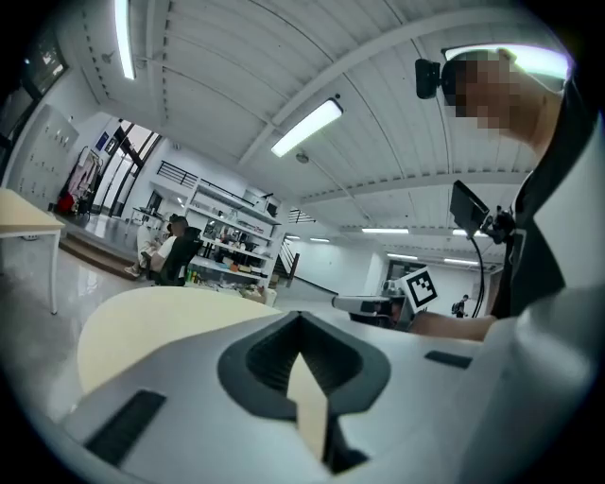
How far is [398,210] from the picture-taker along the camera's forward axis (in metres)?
2.916

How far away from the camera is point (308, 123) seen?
1.249m

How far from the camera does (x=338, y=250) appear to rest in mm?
5499

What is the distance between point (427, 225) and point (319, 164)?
3.129 m

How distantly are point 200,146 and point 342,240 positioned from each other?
526.3 cm

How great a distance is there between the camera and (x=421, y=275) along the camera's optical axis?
0.206m

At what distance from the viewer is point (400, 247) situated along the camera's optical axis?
483.3 cm

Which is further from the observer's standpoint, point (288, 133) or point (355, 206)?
point (355, 206)

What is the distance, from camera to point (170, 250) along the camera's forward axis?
131.9 centimetres

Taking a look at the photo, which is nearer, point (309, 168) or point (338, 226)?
point (309, 168)

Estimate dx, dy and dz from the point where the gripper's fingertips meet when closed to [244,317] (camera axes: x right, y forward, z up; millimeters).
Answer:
(-313, 574, -337)

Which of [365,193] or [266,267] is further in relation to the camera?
[266,267]

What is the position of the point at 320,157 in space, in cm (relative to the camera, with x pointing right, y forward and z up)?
(32.6, 219.2, 147.5)

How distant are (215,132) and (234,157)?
72.3 cm

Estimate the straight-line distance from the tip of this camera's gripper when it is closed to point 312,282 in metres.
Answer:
5.940

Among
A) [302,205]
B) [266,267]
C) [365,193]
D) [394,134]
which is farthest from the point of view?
[302,205]

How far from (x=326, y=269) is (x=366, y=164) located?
14.032 ft

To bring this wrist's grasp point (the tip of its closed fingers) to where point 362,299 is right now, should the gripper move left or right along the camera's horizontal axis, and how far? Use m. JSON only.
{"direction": "right", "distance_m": 0.096}

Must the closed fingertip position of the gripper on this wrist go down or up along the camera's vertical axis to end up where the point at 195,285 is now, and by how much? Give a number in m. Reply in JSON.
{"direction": "down", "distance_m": 0.666}

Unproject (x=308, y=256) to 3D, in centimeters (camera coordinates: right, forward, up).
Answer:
(30.4, 618.9, -54.8)

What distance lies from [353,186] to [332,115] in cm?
179.3

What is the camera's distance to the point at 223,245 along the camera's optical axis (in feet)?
7.838

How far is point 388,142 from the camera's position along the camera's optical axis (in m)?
1.445

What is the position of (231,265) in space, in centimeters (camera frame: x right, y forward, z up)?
(-135.0, 255.8, -40.3)

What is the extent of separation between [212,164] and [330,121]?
303.74 inches

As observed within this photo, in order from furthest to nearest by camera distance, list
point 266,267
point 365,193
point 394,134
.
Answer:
1. point 266,267
2. point 365,193
3. point 394,134

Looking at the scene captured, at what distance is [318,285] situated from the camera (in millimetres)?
5672
